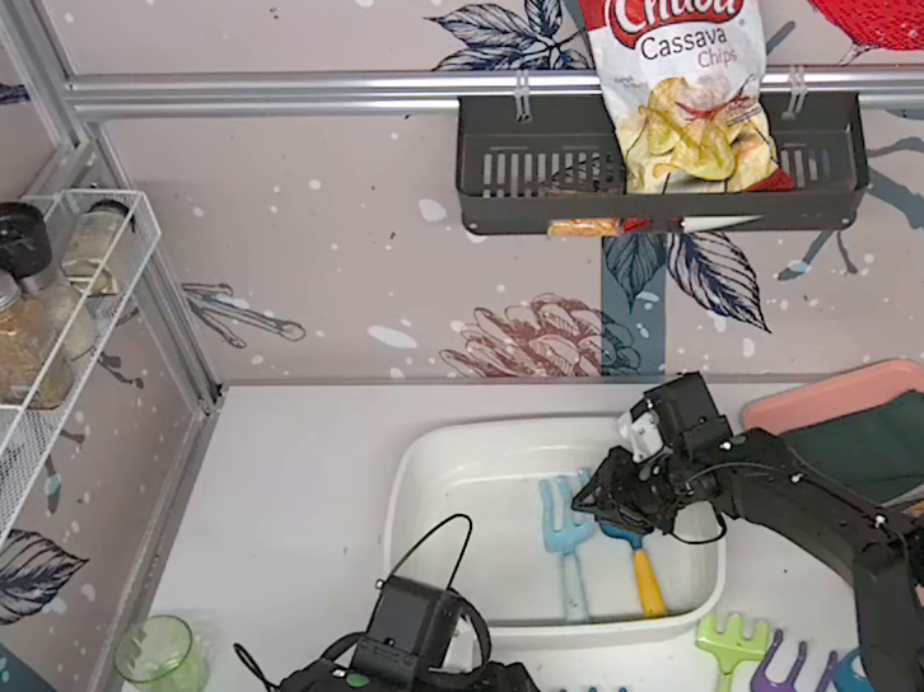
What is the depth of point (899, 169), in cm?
107.0
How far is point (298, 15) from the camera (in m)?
0.919
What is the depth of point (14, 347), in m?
0.732
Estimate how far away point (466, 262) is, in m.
1.154
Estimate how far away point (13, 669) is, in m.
0.892
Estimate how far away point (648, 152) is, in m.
0.888
